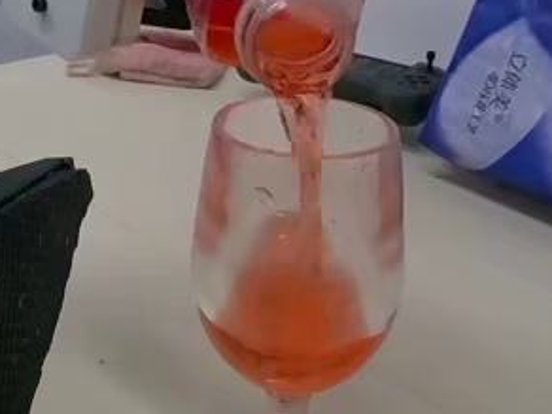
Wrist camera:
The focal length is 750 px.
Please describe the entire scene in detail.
A reddish-orange liquid is being poured from a clear bottle into a stemmed glass above a light-colored table. Behind the glass are a pink cloth, a dark object, and a blue package bearing a pale label with printed characters. A black object is visible at the left edge of the picture.
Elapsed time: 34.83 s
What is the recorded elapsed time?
The recorded elapsed time is 34.83 s.
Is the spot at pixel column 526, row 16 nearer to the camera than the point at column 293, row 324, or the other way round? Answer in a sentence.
The point at column 293, row 324 is nearer the lens.
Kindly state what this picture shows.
The picture shows a reddish-orange liquid being poured from a bottle into a clear stemmed glass over a light-colored table.
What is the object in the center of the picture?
The object in the center is a clear stemmed glass.
